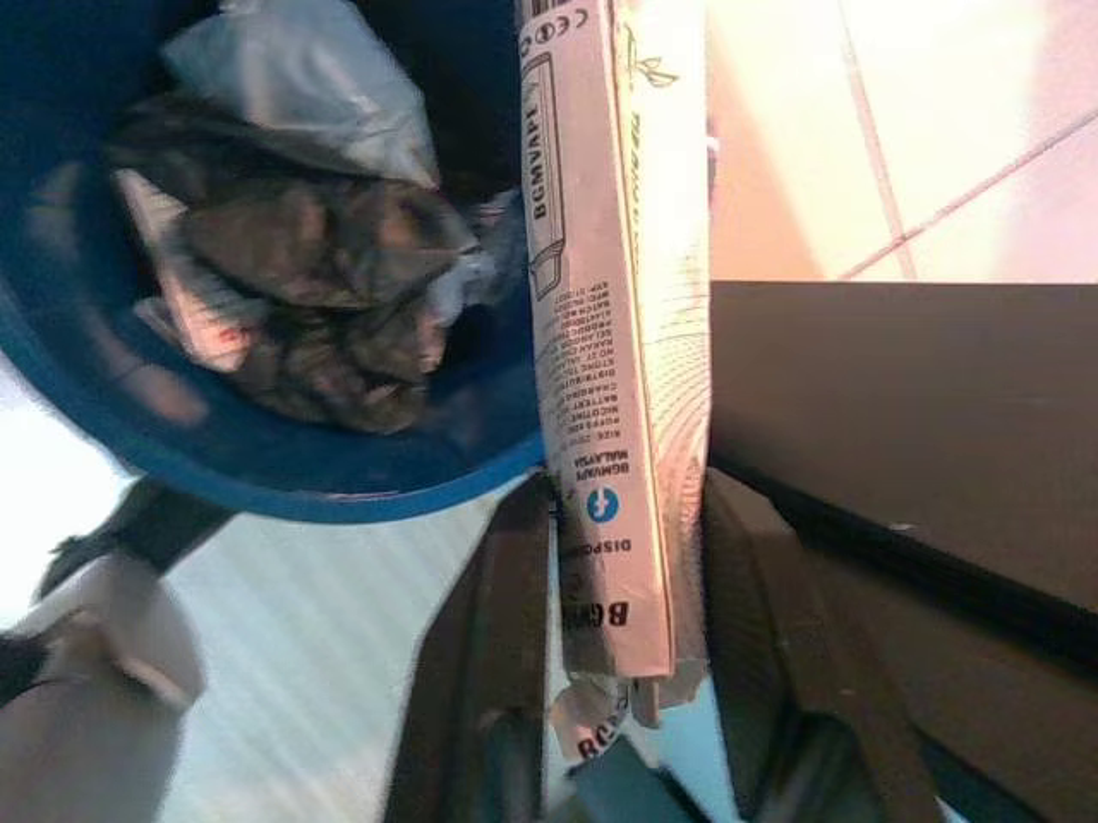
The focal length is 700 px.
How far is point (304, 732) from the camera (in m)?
0.61
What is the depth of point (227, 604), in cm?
56.5
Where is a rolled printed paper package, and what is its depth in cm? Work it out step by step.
Location: (613, 324)
Opposite edges: (537, 381), (710, 377)
Size in pixels = sqrt((710 - 537)^2 + (381 - 377)^2) = 173 px
Actual size: about 2.4 cm
Distance = focal length * actual size / size in pixels = 700 * 2.4 / 173 = 9.7 cm
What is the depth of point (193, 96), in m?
0.38
